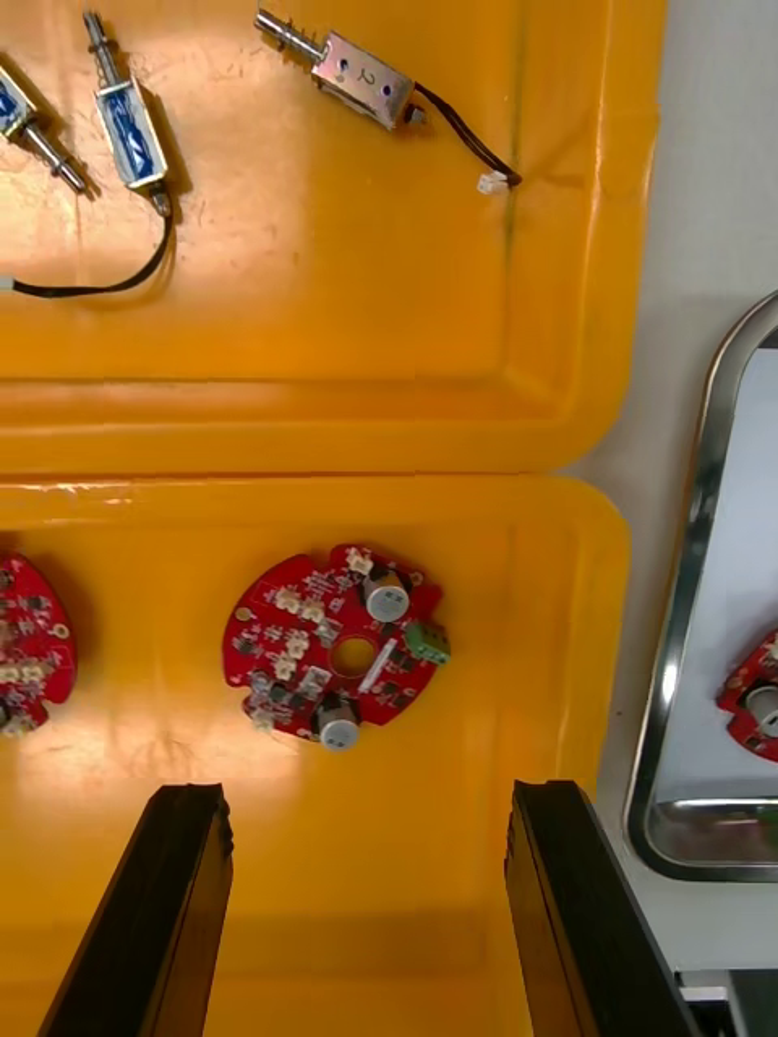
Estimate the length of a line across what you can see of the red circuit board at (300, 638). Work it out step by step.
Physical size: about 7.5 cm
Edge pixels: (225, 632), (406, 648)
Apparent size = sqrt((406 - 225)^2 + (648 - 632)^2) = 182 px
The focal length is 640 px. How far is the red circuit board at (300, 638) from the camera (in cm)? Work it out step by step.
Depth = focal length * physical size / apparent size = 640 * 7.5 / 182 = 26.4 cm
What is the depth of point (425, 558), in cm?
26.2
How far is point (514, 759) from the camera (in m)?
0.27
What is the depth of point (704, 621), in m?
0.28
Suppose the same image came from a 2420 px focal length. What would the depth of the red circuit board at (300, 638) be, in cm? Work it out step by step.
Depth = focal length * physical size / apparent size = 2420 * 7.5 / 182 = 99.7 cm
